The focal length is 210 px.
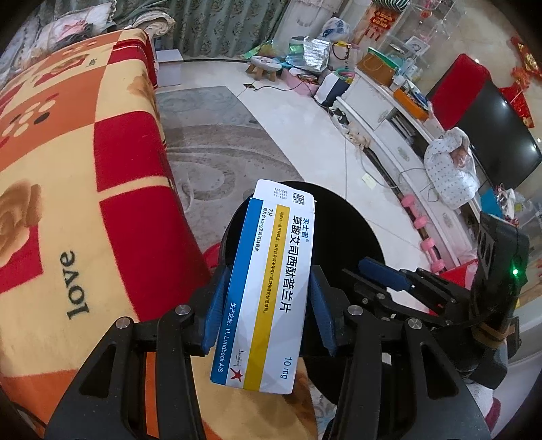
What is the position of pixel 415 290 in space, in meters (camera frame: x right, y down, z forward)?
(0.140, 0.066, 0.155)

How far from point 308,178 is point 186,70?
127.3 centimetres

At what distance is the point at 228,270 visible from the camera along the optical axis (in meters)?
0.111

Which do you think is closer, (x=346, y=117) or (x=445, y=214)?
(x=445, y=214)

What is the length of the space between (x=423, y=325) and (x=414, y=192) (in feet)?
4.630

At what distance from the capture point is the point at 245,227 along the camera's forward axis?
4.58 inches

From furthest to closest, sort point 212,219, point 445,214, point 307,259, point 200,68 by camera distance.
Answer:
point 200,68, point 445,214, point 212,219, point 307,259

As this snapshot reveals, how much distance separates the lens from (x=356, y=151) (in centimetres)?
130.2

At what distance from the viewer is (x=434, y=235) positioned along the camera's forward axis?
3.483 ft

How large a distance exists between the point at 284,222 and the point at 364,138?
1514 mm

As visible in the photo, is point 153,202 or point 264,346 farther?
point 153,202

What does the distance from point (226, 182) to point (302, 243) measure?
0.726 meters

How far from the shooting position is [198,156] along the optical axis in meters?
0.819

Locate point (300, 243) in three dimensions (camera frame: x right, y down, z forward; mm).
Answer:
(18, 13, 117)

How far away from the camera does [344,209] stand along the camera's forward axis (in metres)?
0.263

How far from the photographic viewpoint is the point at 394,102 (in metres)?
1.010

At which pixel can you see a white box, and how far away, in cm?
(268, 287), 10.3 cm

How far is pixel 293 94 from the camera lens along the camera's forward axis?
1.446 metres
